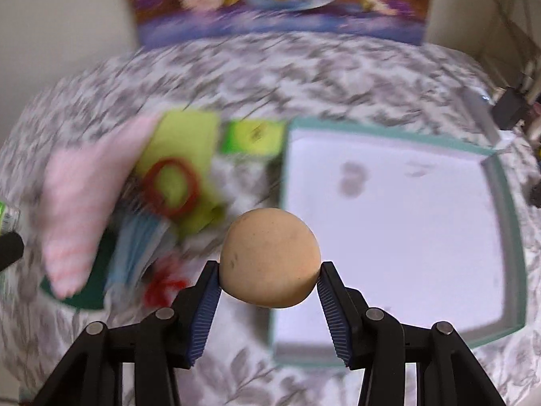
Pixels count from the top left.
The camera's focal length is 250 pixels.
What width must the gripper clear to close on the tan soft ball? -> 45 mm.
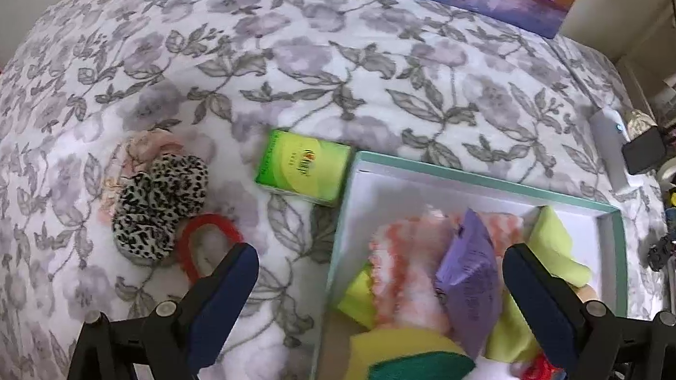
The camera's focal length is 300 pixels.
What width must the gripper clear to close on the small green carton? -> 63 mm.
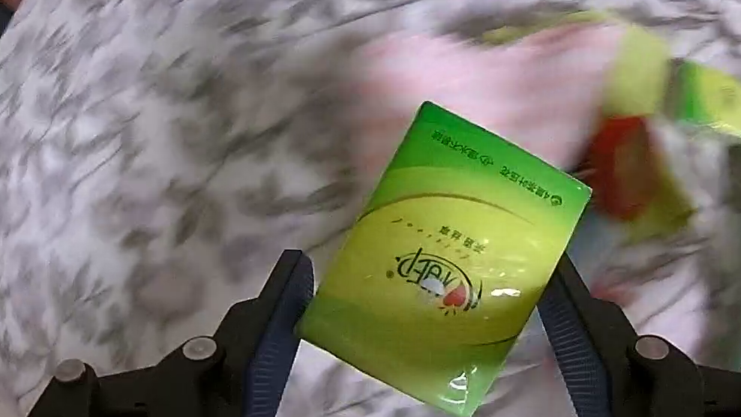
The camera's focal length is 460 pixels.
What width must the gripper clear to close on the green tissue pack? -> 43 mm.
